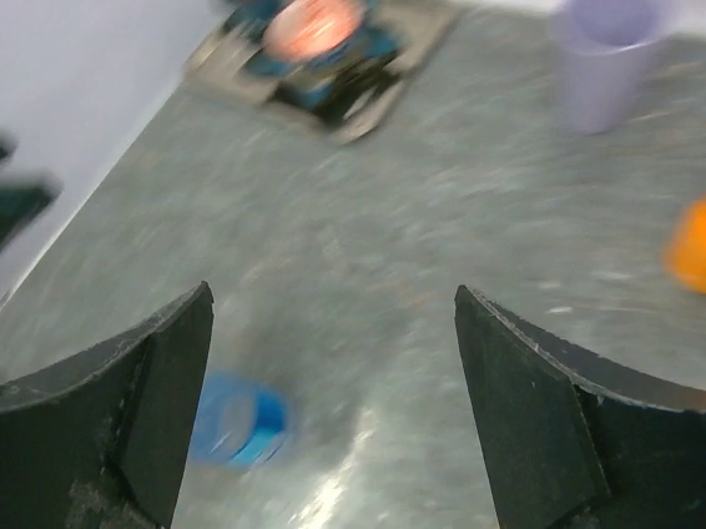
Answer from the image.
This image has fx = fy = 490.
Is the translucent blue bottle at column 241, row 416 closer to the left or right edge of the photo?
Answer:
left
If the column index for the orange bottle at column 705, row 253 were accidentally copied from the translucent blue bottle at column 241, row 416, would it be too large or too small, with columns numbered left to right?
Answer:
too small
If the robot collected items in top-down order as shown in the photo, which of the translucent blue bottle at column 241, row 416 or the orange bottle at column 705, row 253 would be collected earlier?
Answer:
the orange bottle
